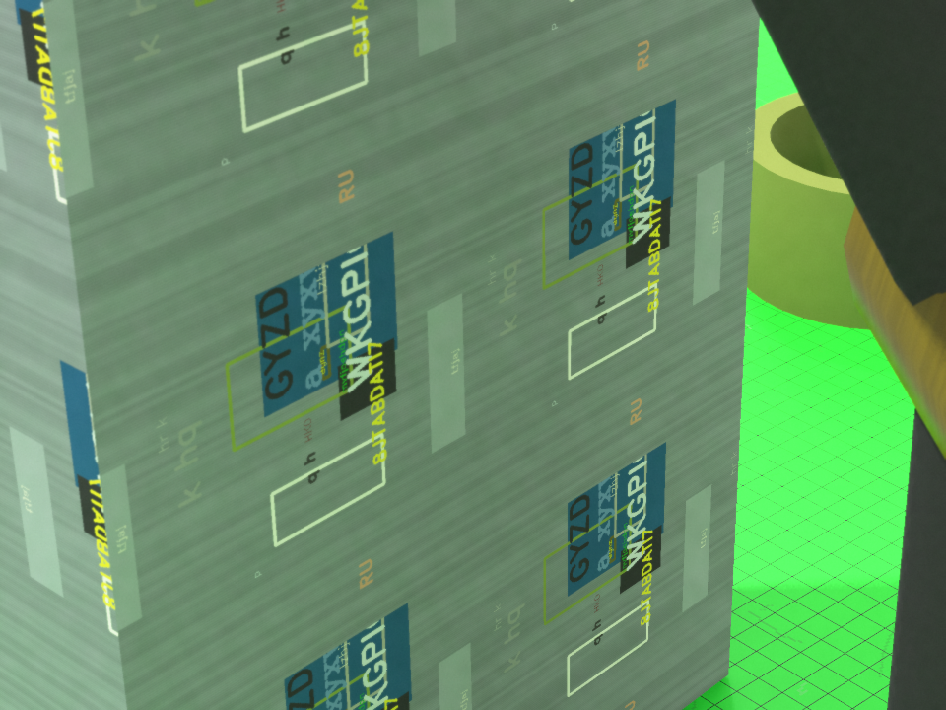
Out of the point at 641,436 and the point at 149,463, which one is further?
the point at 641,436

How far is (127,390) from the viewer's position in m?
0.371

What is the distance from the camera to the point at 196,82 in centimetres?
36.0

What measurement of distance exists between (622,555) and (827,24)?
0.211m

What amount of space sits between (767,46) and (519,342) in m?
0.529

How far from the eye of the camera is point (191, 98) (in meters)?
0.360

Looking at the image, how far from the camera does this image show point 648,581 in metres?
0.517

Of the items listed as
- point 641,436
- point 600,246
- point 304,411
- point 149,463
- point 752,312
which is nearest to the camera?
point 149,463

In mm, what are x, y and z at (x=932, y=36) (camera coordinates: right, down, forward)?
(66, -45, 313)

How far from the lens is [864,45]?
316 millimetres

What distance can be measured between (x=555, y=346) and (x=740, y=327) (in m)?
0.069

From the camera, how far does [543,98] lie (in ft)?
1.406

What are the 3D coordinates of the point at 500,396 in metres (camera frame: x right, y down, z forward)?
(0.006, 0.009, 0.450)

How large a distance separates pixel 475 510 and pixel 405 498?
0.024 m

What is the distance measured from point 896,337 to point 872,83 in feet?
0.181

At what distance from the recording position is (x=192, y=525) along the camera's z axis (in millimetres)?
394

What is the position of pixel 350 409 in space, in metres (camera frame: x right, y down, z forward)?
(-0.023, 0.010, 0.416)

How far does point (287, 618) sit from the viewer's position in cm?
42.2

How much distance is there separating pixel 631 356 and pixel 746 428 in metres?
0.196

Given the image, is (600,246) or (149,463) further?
(600,246)

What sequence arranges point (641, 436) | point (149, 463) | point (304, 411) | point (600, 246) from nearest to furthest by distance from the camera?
point (149, 463), point (304, 411), point (600, 246), point (641, 436)

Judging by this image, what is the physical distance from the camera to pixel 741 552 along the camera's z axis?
2.002ft

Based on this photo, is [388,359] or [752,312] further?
[752,312]
